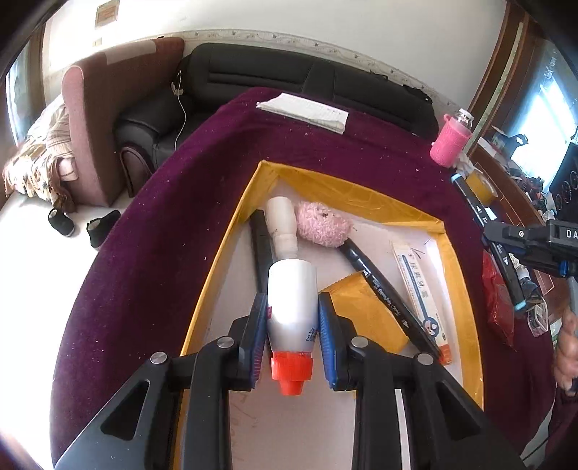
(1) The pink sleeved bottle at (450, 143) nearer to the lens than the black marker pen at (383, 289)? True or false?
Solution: False
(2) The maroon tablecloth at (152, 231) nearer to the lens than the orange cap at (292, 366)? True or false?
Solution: False
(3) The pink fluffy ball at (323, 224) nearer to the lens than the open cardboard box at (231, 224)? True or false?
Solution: False
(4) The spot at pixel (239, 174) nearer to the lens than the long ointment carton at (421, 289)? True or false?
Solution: False
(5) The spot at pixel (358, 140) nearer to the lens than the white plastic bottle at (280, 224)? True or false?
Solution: False
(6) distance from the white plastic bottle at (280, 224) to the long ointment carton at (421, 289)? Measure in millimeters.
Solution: It comes to 143 millimeters.
